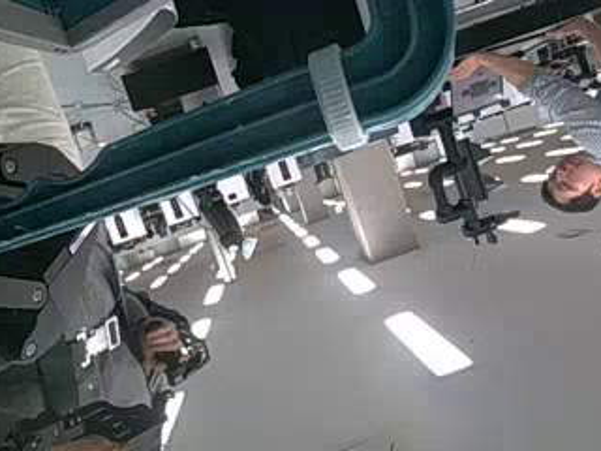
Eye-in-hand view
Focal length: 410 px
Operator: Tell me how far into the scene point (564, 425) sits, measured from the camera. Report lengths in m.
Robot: 2.191 m
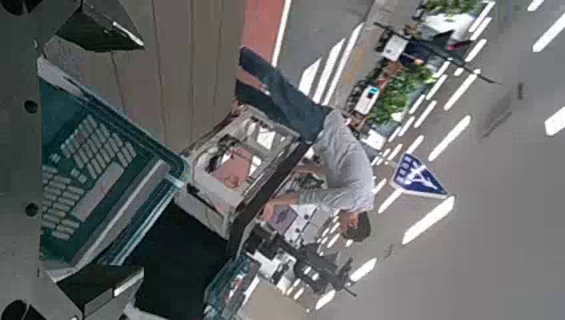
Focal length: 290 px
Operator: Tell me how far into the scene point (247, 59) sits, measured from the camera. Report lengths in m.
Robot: 2.009 m
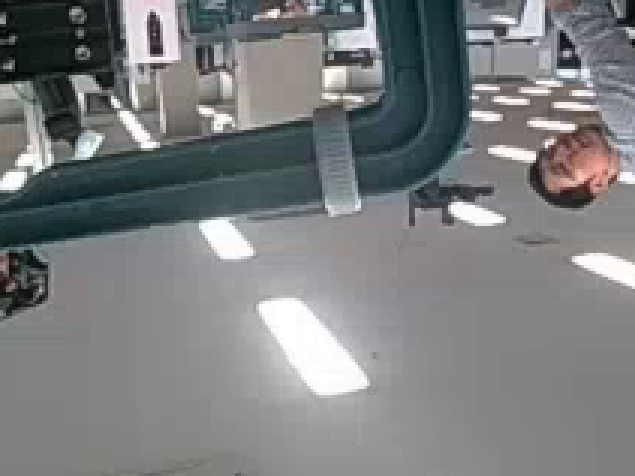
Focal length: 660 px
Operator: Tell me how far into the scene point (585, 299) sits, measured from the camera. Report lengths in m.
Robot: 4.177 m
